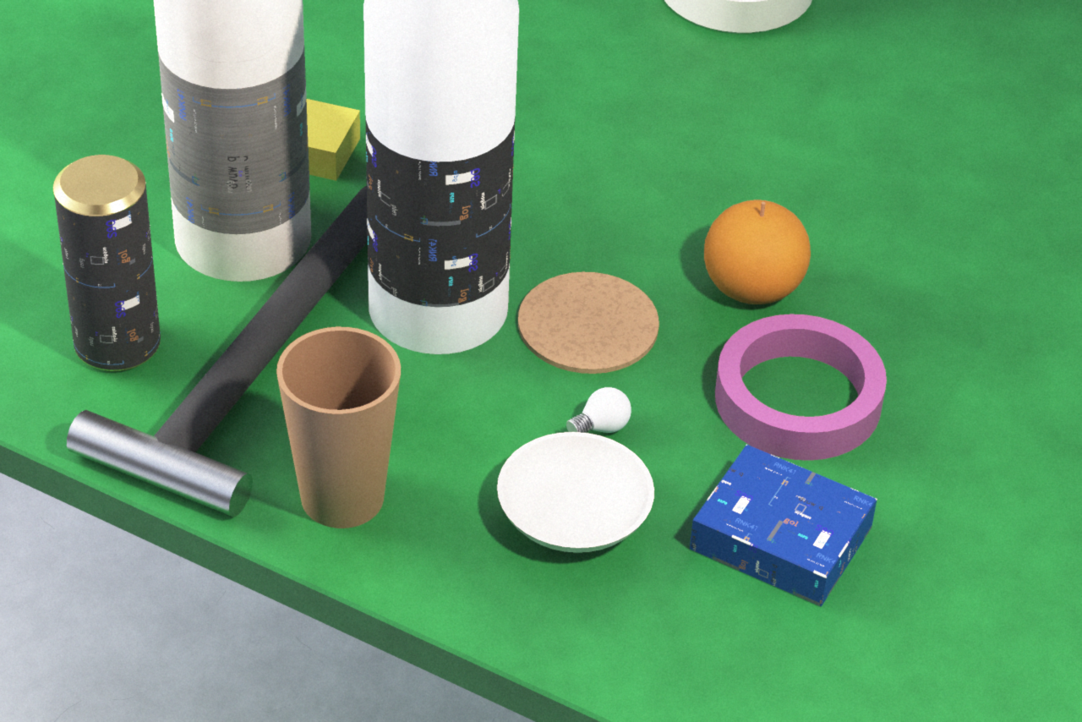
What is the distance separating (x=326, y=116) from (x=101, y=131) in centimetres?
15.5

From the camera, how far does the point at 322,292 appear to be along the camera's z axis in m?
1.58

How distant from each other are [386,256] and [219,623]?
92.1 centimetres

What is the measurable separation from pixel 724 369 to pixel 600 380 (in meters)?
0.08

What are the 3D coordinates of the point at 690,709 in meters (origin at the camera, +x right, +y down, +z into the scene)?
(0.081, 0.190, 1.378)

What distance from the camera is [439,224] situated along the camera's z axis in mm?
1494

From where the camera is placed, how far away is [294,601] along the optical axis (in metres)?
1.45

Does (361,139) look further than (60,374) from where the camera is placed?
Yes

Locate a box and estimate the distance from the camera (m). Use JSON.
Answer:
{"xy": [783, 524], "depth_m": 1.442}

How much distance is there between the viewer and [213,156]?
1.54 meters

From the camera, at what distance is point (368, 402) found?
4.779 feet

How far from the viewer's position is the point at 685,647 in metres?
1.41

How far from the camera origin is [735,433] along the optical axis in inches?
60.13

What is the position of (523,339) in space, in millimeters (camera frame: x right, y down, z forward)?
(-11, -13, 1578)

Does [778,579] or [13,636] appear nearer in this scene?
[778,579]

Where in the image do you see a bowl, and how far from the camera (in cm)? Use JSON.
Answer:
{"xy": [575, 491], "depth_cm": 148.5}

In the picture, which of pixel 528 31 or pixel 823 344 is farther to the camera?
pixel 528 31

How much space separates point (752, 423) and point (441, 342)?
0.20 metres

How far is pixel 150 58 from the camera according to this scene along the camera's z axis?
1769mm
